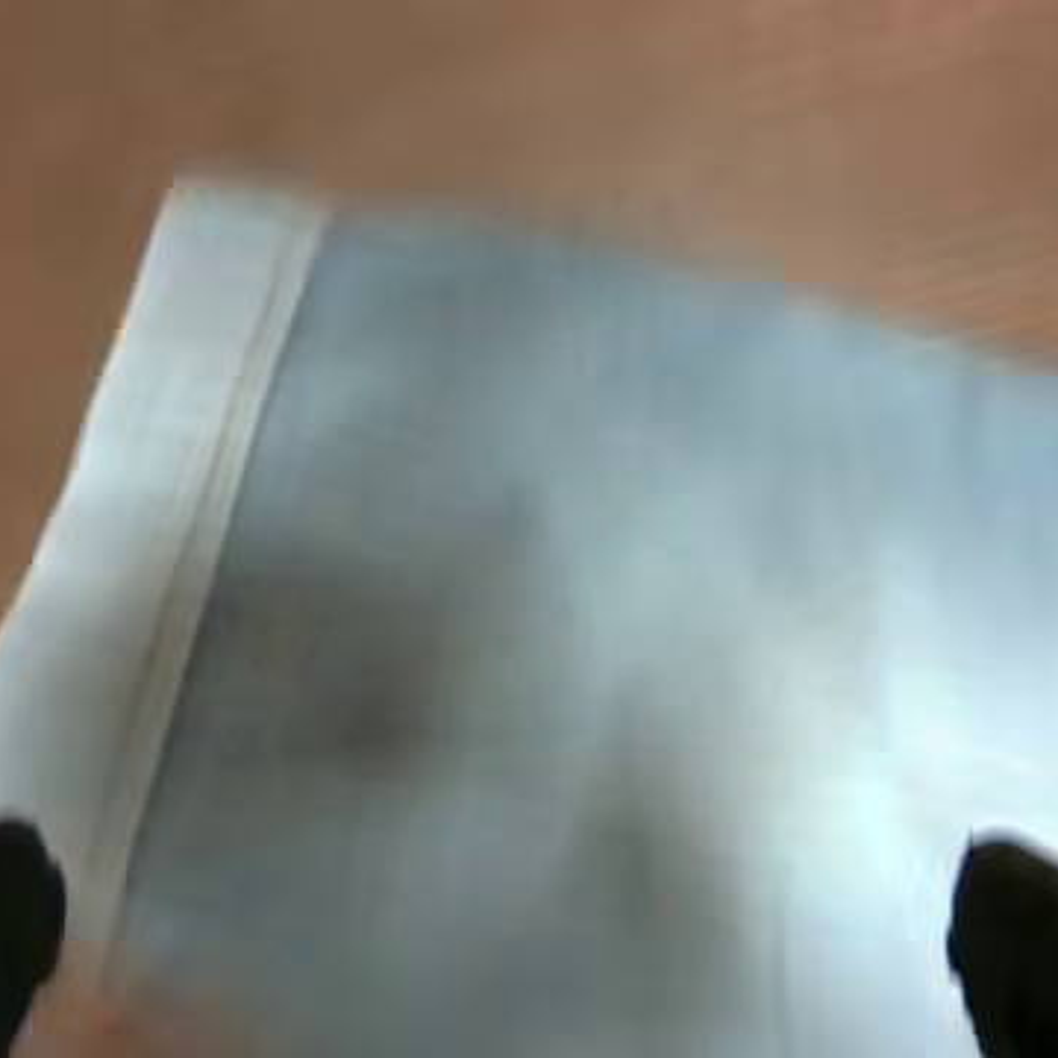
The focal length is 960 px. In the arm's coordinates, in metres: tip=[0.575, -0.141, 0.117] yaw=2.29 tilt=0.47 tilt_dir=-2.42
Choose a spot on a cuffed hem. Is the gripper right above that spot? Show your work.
Cuffed hem: pixel (151, 530)
Spot straight below the gripper: (501, 686)
Error right in the picture ≈ -0.081 m
Error up in the picture ≈ 0.035 m
Picture right, in the arm's axes = (cos(yaw), sin(yaw)) = (cos(2.29), sin(2.29)) = (-0.659, 0.752)
Picture up, in the arm's axes = (-sin(yaw), cos(yaw)) = (-0.752, -0.659)
Move = error right × picture right + error up × picture up = -0.081 × (-0.659, 0.752) + 0.035 × (-0.752, -0.659) = (0.027, -0.084) m
Goal = tip + move = (0.575, -0.141) + (0.027, -0.084) = (0.602, -0.225) m
Length of the move = √(0.027² + (-0.084)²) = 0.088 m
Lined up (within 0.02 m)? 0.088 ≥ 0.02, so no
